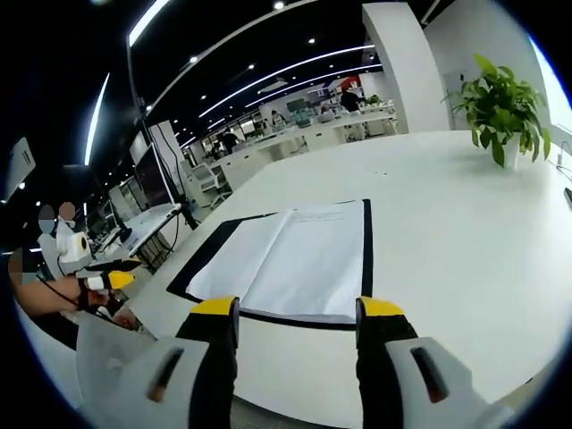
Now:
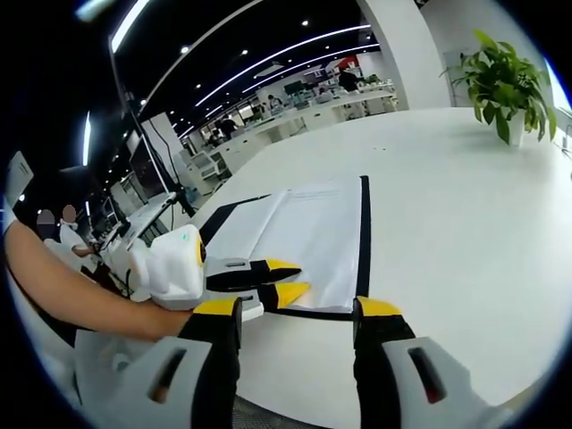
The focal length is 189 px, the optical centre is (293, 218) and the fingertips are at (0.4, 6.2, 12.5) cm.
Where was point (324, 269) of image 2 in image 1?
[328, 283]
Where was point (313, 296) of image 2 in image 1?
[318, 305]
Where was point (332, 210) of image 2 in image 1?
[337, 231]
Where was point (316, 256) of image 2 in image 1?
[322, 273]
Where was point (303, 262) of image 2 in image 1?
[308, 278]
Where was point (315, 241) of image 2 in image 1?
[320, 260]
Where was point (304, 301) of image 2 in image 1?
[310, 312]
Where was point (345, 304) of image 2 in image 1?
[349, 313]
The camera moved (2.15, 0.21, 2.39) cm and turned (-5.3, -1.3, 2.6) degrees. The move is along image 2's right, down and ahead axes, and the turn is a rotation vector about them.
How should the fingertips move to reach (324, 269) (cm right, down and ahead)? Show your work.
Same point in image 1: (328, 283)
Lens distortion: too large to triangulate
Estimated depth: about 23.6 cm
Right of the camera: about 4.0 cm
Down from the camera: about 6.6 cm
From the fingertips = (right, down, depth) - fingertips = (4.0, 6.6, 23.6) - (0.4, 6.2, 12.5) = (3.6, 0.4, 11.1) cm
Between the fingers? no
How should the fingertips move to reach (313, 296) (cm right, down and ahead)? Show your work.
Same point in image 1: (318, 305)
Lens distortion: too large to triangulate
Estimated depth: about 21.2 cm
Right of the camera: about 2.4 cm
Down from the camera: about 9.3 cm
From the fingertips = (right, down, depth) - fingertips = (2.4, 9.3, 21.2) - (0.4, 6.2, 12.5) = (2.0, 3.1, 8.7) cm
Between the fingers? no
